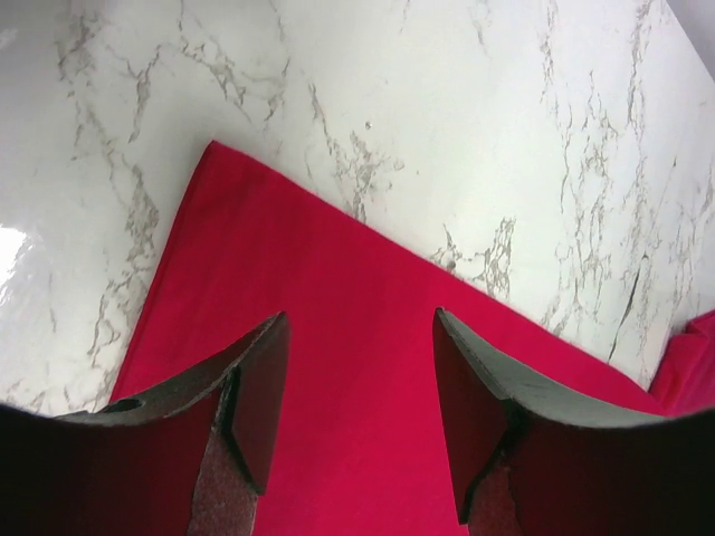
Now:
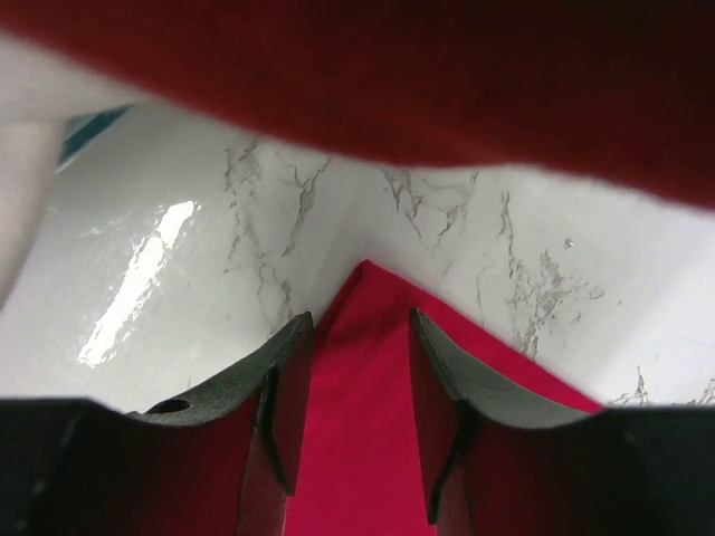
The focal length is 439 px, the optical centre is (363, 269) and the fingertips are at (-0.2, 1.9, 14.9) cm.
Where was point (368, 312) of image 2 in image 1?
[220, 188]
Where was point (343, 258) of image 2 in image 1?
[187, 140]
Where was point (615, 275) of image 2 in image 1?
[408, 150]
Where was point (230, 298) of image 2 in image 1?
[83, 185]
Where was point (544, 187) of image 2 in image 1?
[340, 80]
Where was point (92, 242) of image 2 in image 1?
out of view
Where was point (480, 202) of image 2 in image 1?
[294, 92]
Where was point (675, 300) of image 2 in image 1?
[455, 169]
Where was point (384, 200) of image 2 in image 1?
[213, 90]
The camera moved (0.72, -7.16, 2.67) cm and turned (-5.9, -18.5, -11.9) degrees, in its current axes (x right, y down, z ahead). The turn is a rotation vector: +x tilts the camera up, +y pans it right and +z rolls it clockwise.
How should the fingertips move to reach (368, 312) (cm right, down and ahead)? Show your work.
In image 1: (220, 188)
Lens distortion: small
Corrected for the turn = (220, 188) rotated by (5.9, 18.5, 11.9) degrees = (388, 132)
Shift in y = 132 - 312 = -180 px
Pixels from centre = 132 - 269 = -137 px
Depth = (focal length * move down - pixels from centre * move ahead) / shift = (439 * (-7.16) - (-137) * 2.67) / (-180) = (-3143.24 - (-365.79)) / (-180) = -2777.45 / (-180) = 15.4 cm
Right of the camera = (x - centre x) * depth / focal length = (368 - 363) * 15.4 / 439 = 0.2 cm
Down from the camera = (y - centre y) * depth / focal length = (312 - 269) * 15.4 / 439 = 1.5 cm
Offset = (right, down, depth) - fingertips = (0.2, 1.5, 15.4) - (-0.2, 1.9, 14.9) = (0.4, -0.4, 0.5) cm
Would the fingertips close on that exact spot? maybe
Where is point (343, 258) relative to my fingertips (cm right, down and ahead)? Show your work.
In image 1: (187, 140)
Lens distortion: small
Corrected for the turn = (187, 140) rotated by (5.9, 18.5, 11.9) degrees = (366, 80)
Shift in y = 80 - 258 = -178 px
Pixels from centre = 80 - 269 = -189 px
Depth = (focal length * move down - pixels from centre * move ahead) / shift = (439 * (-7.16) - (-189) * 2.67) / (-178) = (-3143.24 - (-504.63)) / (-178) = -2638.61 / (-178) = 14.8 cm
Right of the camera = (x - centre x) * depth / focal length = (343 - 363) * 14.8 / 439 = -0.7 cm
Down from the camera = (y - centre y) * depth / focal length = (258 - 269) * 14.8 / 439 = -0.4 cm
Offset = (right, down, depth) - fingertips = (-0.7, -0.4, 14.8) - (-0.2, 1.9, 14.9) = (-0.5, -2.3, -0.1) cm
Would the fingertips close on that exact spot? no
